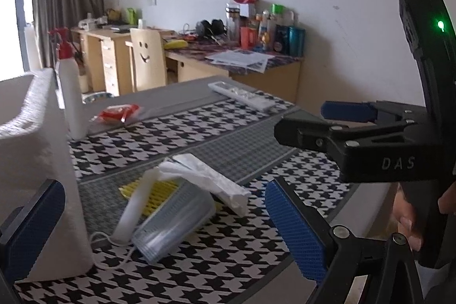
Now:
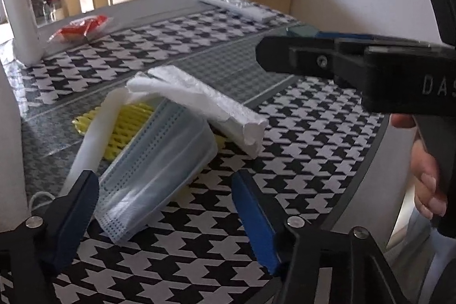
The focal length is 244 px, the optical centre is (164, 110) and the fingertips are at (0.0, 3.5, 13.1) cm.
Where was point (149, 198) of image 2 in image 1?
[173, 236]
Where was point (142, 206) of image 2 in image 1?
[168, 240]
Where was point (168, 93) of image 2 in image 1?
[186, 175]
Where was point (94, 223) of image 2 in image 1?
[136, 251]
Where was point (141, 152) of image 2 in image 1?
[168, 210]
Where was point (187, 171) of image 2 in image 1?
[195, 222]
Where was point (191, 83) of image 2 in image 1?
[202, 167]
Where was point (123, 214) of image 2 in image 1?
[156, 245]
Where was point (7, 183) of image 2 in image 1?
[74, 225]
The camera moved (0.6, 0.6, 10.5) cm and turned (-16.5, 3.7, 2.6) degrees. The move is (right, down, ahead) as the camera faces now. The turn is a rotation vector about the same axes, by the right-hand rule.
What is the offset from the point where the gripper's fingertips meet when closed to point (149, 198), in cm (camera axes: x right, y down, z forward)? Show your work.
Match in image 1: (173, 236)
Lens distortion: too large to triangulate
Depth by eye ≈ 13.3 cm
Right of the camera ≈ -0.8 cm
Down from the camera ≈ 5.1 cm
Offset = (right, down, depth) - fingertips = (-0.8, 5.1, 13.3) - (0.0, 3.5, 13.1) = (-0.8, 1.6, 0.2) cm
Would closing now pinch that exact spot? maybe
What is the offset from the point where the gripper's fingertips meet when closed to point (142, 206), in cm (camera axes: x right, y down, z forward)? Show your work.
Match in image 1: (168, 240)
Lens distortion: too large to triangulate
Depth by eye ≈ 13.1 cm
Right of the camera ≈ -1.2 cm
Down from the camera ≈ 5.5 cm
Offset = (right, down, depth) - fingertips = (-1.2, 5.5, 13.1) - (0.0, 3.5, 13.1) = (-1.2, 2.0, 0.0) cm
Would closing now pinch that exact spot? no
